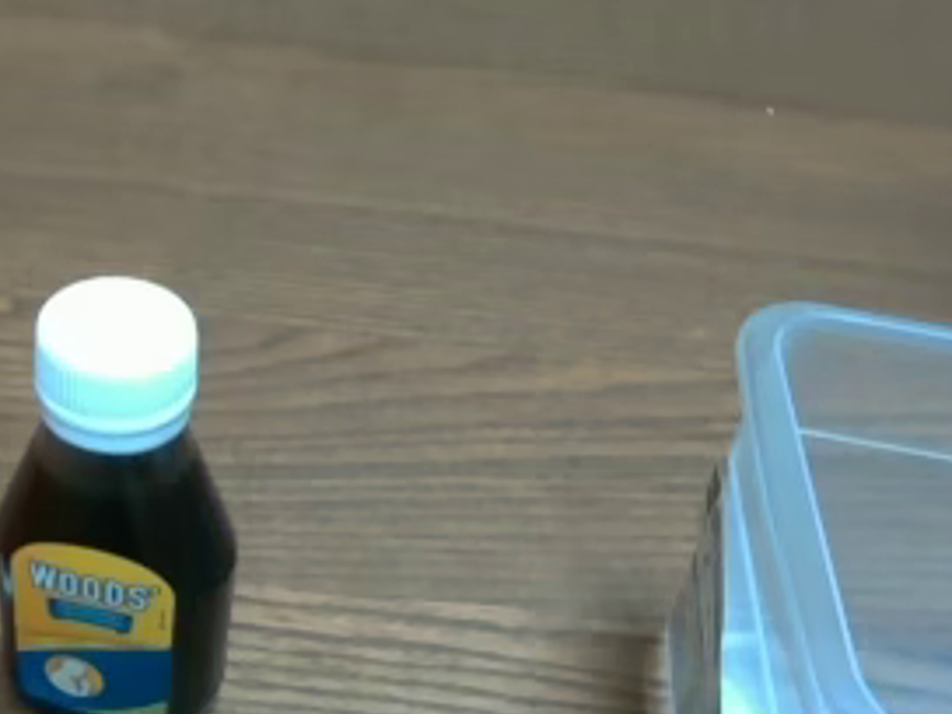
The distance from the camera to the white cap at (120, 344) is 20 cm.
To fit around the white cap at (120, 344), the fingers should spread 3 cm.
